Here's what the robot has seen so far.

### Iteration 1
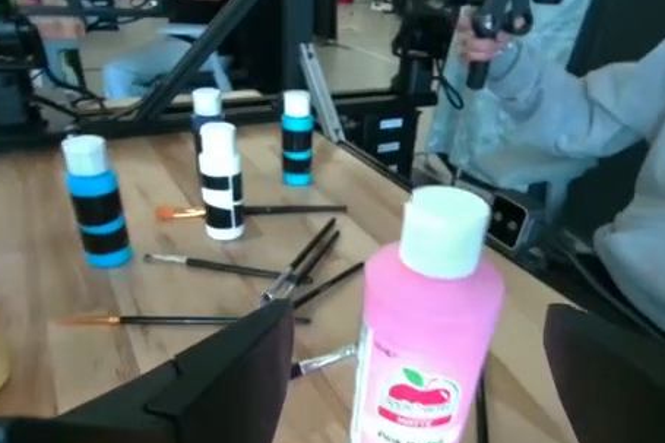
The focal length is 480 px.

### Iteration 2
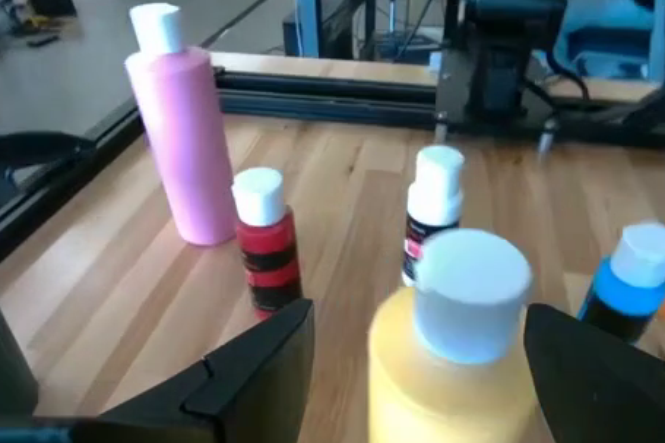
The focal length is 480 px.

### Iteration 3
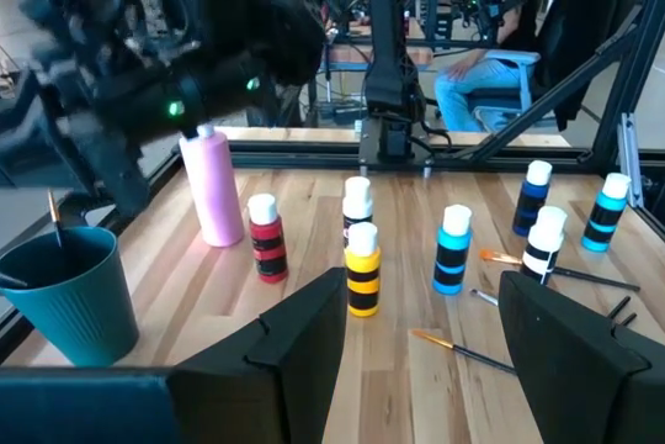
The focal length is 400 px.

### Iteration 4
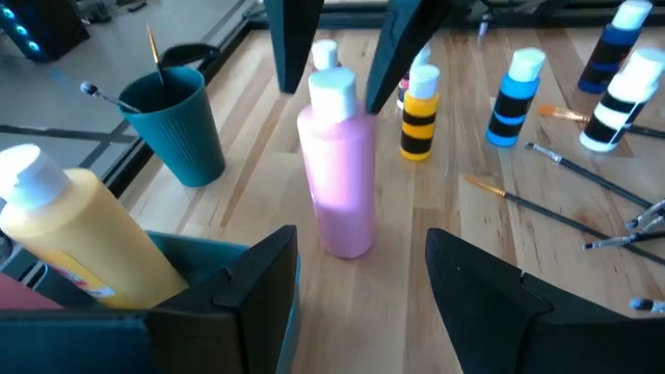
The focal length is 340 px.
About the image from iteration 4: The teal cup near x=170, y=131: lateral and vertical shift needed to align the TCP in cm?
left 16.0 cm, then up 0.1 cm
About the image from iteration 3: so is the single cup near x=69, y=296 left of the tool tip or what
yes
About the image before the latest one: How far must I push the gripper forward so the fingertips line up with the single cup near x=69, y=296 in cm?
16.1 cm
